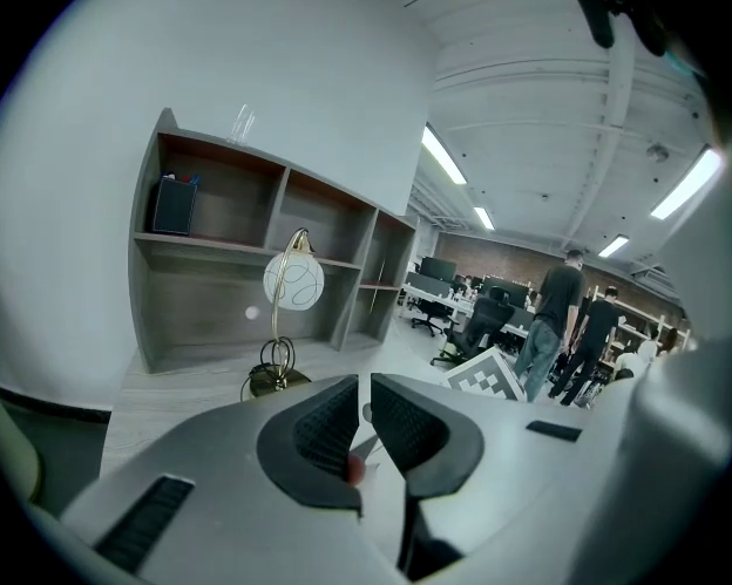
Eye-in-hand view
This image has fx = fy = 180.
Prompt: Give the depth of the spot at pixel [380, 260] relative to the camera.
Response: 799 mm

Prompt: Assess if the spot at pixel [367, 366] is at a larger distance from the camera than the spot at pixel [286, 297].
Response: yes

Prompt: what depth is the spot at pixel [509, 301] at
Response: 1785 mm

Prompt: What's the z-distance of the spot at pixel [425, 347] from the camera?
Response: 2369 mm

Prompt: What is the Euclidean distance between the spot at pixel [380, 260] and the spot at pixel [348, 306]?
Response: 299 mm

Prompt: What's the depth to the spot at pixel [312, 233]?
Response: 555 mm

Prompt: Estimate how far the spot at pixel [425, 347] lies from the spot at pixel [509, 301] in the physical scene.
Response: 1251 mm

